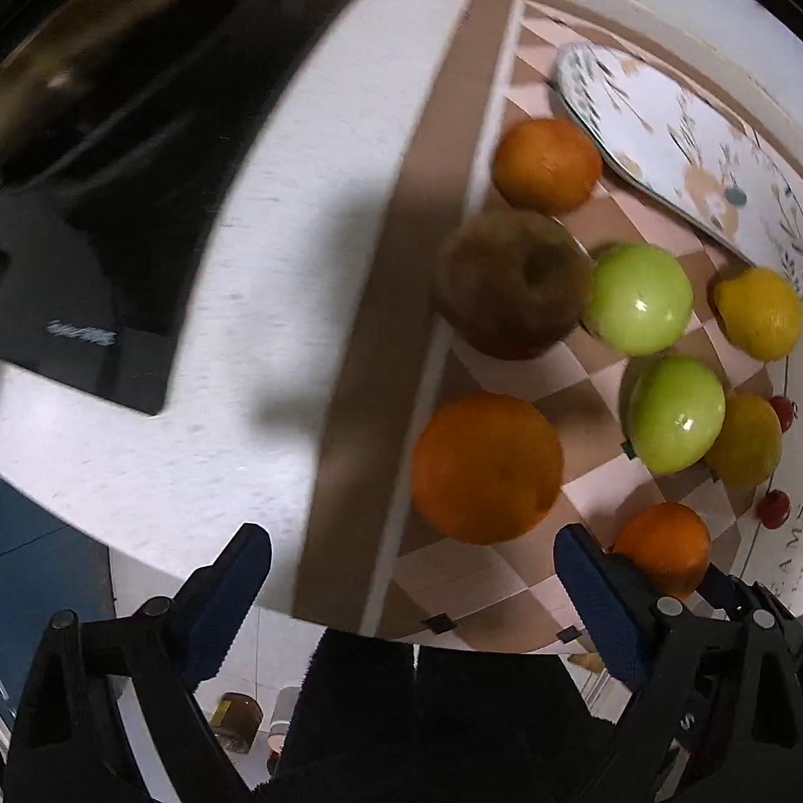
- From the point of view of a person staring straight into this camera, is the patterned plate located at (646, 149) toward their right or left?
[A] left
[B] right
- A
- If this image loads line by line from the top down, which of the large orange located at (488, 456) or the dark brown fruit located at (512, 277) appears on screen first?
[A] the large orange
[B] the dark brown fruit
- B
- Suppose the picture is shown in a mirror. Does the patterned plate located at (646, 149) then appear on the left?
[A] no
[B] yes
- B
